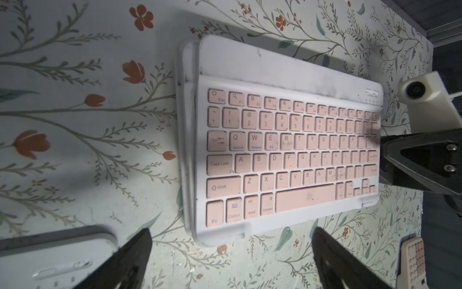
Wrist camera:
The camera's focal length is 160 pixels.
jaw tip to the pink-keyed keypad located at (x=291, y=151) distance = 90 mm
